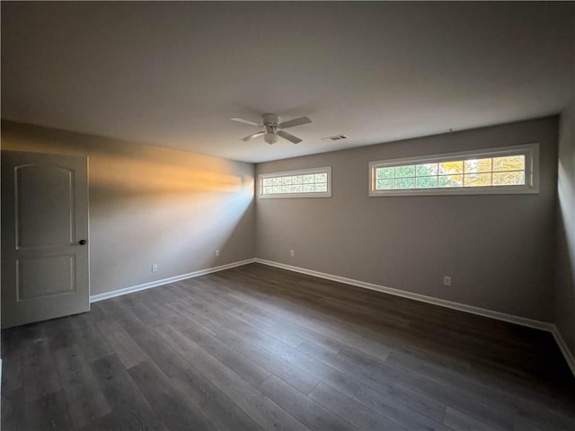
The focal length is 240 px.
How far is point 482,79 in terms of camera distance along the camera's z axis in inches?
75.4

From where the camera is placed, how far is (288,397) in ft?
5.79

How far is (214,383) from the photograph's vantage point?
1896 mm

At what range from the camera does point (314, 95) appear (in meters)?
2.22

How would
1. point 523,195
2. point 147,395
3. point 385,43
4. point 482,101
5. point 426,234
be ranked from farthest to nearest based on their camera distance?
point 426,234
point 523,195
point 482,101
point 147,395
point 385,43

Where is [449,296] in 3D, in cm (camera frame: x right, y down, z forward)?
(228, 114, 331)

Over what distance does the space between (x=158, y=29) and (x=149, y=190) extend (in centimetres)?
319

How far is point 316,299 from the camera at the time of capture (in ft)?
11.8

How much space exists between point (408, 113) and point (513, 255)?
7.17 feet

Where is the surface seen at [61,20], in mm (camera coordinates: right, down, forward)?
(-1262, -1091, 1314)

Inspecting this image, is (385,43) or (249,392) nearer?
(385,43)

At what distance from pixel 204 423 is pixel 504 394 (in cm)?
222

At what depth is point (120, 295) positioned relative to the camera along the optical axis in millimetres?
3695

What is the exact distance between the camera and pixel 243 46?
1529mm

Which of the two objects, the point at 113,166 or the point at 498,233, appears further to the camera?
the point at 113,166

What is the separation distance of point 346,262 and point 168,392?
3259 mm

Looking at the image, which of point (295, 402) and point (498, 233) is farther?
point (498, 233)

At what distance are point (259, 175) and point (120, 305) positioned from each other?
3.71 metres

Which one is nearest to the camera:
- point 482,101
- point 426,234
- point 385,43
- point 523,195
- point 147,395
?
point 385,43

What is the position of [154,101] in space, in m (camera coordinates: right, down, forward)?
(-1.32, -1.13, 2.33)

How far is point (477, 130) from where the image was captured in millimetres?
3119

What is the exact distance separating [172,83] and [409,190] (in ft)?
11.1

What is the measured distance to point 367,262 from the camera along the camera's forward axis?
13.4 ft
